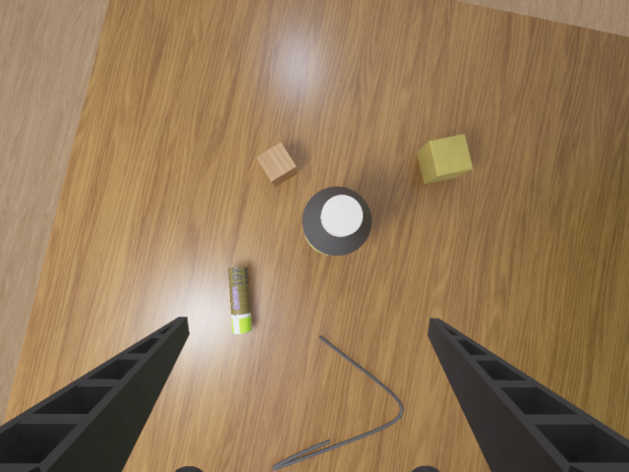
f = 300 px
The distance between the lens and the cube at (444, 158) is 315 millimetres.
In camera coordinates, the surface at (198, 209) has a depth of 345 millimetres.
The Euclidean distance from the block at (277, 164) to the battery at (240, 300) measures 149 millimetres.
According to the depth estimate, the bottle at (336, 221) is 220 millimetres from the camera.
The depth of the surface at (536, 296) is 348 millimetres.
